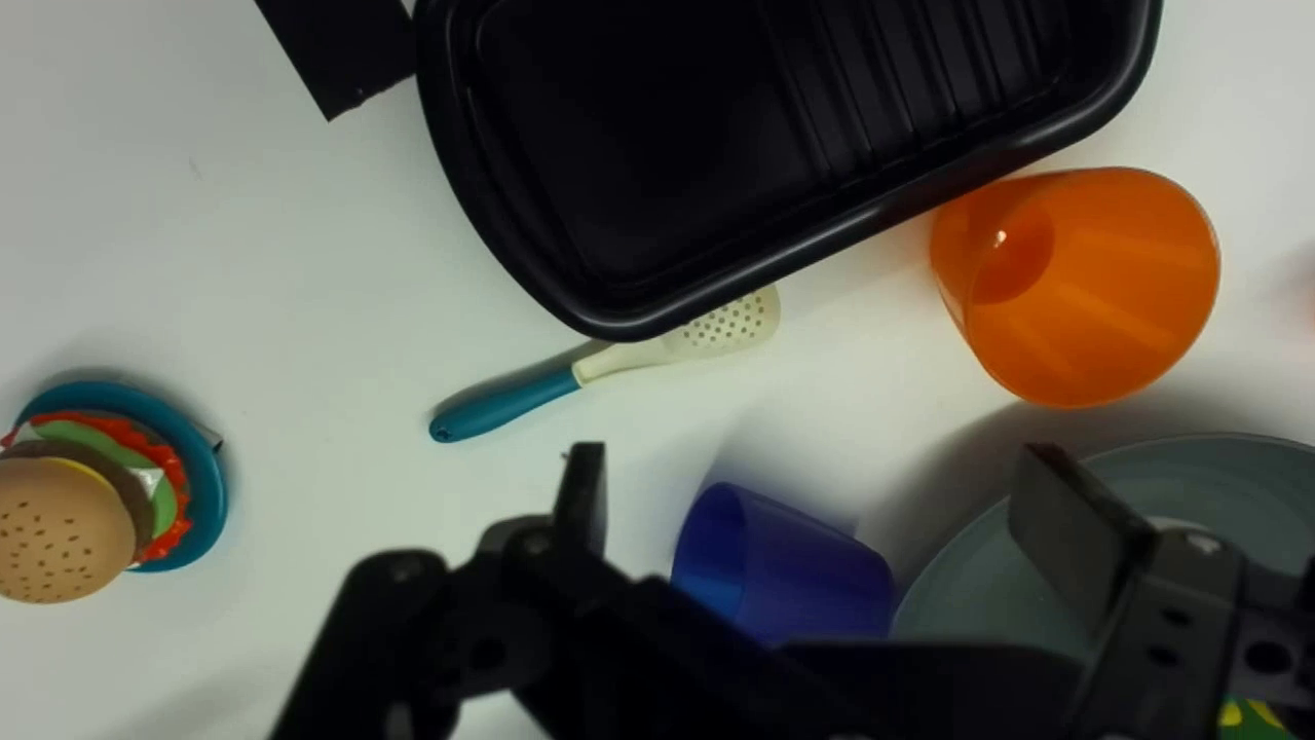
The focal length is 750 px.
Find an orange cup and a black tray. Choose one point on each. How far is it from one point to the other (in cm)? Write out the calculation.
Orange cup: pixel (1078, 288), depth ≈ 28.9 cm
Black tray: pixel (668, 155), depth ≈ 29.6 cm
Offset across the image ≈ 16.5 cm
Depth offset = 29.6 - 28.9 = 0.7 cm
Distance = sqrt(offset across the image^2 + depth offset^2) = sqrt(16.5^2 + 0.7^2) = 16.5 cm
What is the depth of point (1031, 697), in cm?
8.7
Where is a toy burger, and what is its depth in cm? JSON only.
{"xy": [73, 523], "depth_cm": 28.9}
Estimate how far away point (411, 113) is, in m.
0.29
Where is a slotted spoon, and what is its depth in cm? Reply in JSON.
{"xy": [514, 400], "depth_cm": 32.4}
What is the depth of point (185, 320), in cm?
32.4
